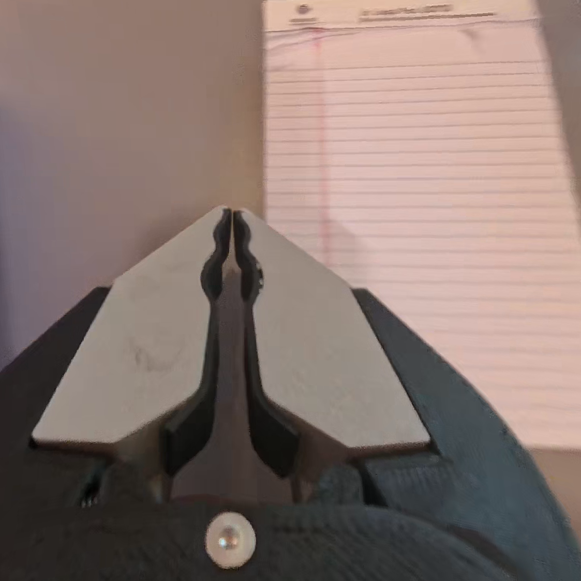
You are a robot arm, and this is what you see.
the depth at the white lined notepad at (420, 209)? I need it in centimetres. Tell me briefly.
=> Depth: 18.5 cm.
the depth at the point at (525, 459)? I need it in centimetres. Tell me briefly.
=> Depth: 7.1 cm.
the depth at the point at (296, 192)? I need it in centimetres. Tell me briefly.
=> Depth: 18.4 cm.
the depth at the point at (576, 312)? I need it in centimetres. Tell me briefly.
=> Depth: 18.1 cm.
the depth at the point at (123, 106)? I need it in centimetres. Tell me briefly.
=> Depth: 18.8 cm.
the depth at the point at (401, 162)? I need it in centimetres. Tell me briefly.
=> Depth: 18.9 cm.
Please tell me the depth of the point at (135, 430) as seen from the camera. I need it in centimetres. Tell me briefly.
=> Roughly 6.5 cm.
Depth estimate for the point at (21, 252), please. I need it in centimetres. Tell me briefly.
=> Roughly 17.3 cm.
